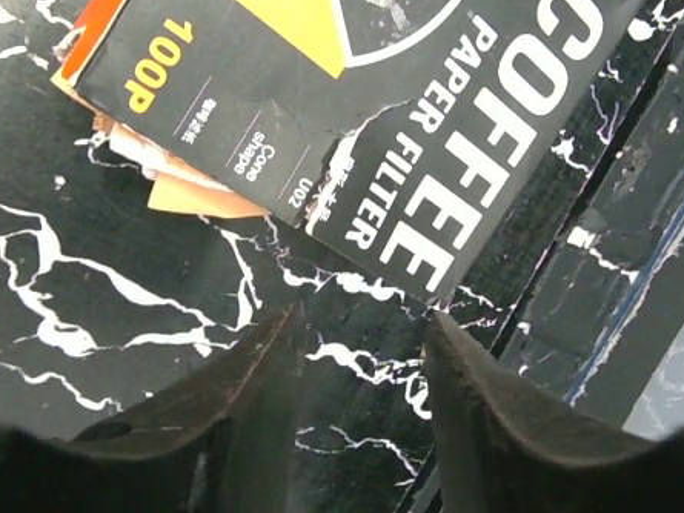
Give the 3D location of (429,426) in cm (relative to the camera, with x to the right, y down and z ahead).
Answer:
(4.4, 8.6, 30.4)

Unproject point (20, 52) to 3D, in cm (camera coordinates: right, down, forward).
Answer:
(-9.8, -6.2, 18.6)

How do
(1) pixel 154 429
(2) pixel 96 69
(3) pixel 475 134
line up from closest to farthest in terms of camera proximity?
(1) pixel 154 429 < (2) pixel 96 69 < (3) pixel 475 134

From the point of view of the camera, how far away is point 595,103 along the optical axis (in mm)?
274

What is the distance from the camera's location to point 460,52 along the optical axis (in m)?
0.18

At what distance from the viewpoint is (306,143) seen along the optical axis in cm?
17.1

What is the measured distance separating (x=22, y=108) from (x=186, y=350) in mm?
105

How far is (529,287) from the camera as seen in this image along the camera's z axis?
30.3cm

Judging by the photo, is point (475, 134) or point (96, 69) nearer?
point (96, 69)

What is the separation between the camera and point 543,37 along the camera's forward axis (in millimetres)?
187

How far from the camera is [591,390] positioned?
34.3 cm

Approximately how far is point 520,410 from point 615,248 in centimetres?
26.2

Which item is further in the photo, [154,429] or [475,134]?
[475,134]

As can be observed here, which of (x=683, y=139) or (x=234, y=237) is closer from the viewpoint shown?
(x=234, y=237)

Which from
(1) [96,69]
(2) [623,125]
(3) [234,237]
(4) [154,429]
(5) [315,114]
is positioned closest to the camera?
(4) [154,429]

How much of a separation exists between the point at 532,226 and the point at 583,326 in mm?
78

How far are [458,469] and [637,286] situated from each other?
0.27m

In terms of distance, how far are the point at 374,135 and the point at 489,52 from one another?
1.77 inches

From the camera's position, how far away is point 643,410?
37.0 centimetres

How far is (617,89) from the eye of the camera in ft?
0.90

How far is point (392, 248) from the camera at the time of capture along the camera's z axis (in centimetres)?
19.3

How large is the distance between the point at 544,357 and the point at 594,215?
0.265 feet

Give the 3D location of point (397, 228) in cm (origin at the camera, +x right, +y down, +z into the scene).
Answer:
(1.8, -0.9, 19.2)
